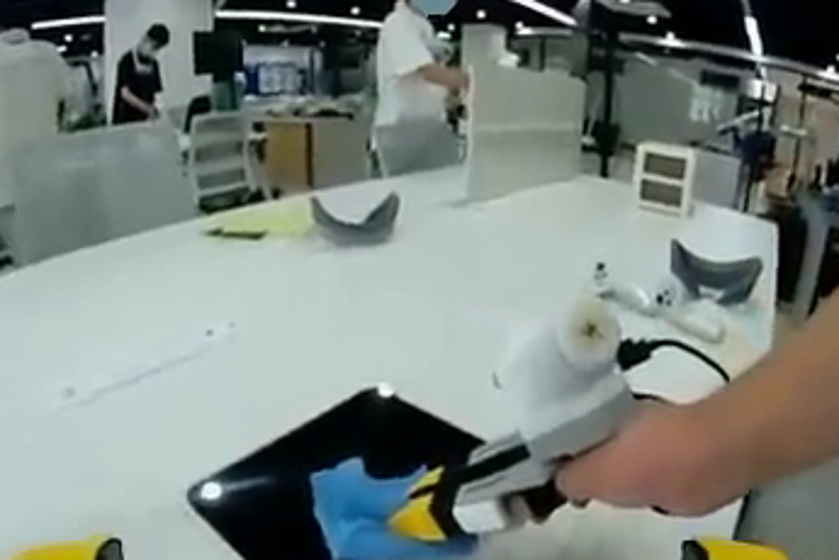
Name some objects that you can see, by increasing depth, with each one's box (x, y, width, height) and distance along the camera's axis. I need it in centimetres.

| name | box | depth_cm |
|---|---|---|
| gray curved object | [671, 241, 93, 66] | 74.9 |
| gray curved object | [311, 192, 90, 54] | 99.3 |
| yellow paper | [207, 200, 104, 39] | 116.6 |
| white office chair | [372, 119, 90, 59] | 176.0 |
| white office chair | [187, 112, 73, 95] | 296.7 |

